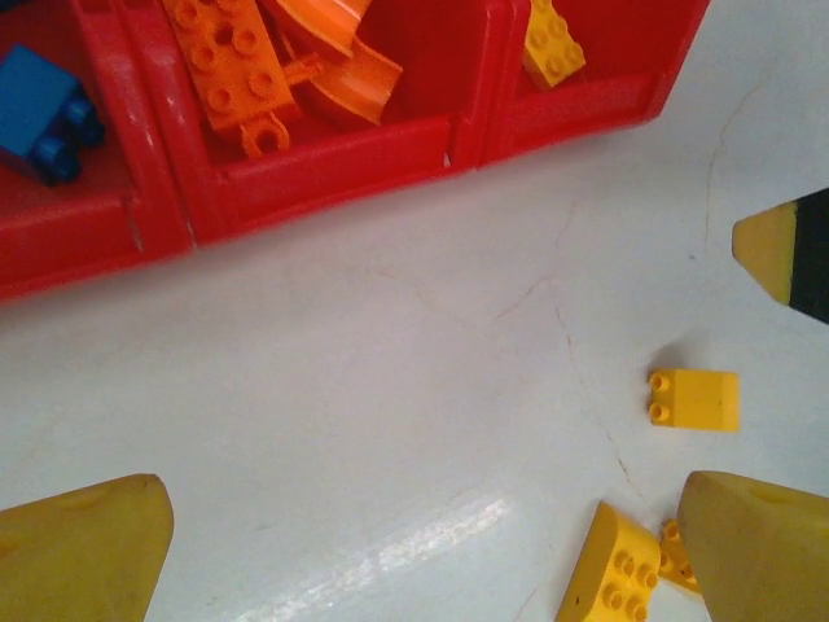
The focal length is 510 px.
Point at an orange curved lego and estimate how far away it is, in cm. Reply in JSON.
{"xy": [352, 90], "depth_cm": 21.4}
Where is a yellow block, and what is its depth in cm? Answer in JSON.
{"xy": [614, 579], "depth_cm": 23.8}
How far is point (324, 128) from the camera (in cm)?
21.9
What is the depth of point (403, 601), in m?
0.22
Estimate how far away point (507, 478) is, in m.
0.24
